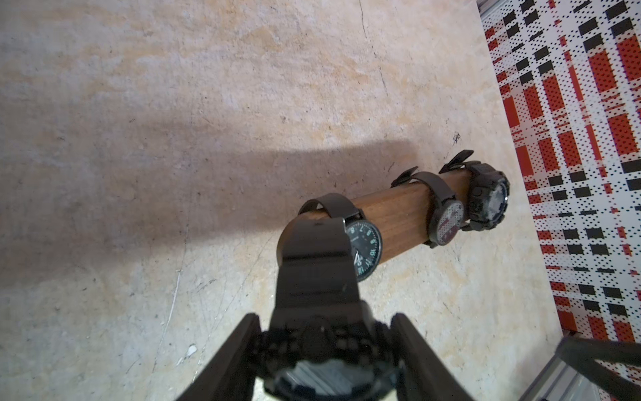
Please report the distance between the lens and the point at (137, 138). [inches]
Answer: 7.0
need distance the black chunky watch at (319, 312) to the point at (339, 117)
[inches]
Answer: 9.4
How far would I have to move to get from the point at (137, 138) to the point at (533, 268) in a straight line? [inches]
Answer: 24.8
Identify the one closer to the camera: the point at (533, 268) or the black chunky watch at (319, 312).
Answer: black chunky watch at (319, 312)
The point at (185, 246) to the point at (89, 60), how far? [inches]
Answer: 5.9
Let me check the distance from the point at (306, 361) to the point at (87, 283). [inches]
Answer: 6.9
Looking at this photo, what's the depth of the point at (185, 246)? [inches]
Answer: 7.1
For this image, is the point at (87, 283) less than 4 inches away from the camera? (Y/N)
Answer: N
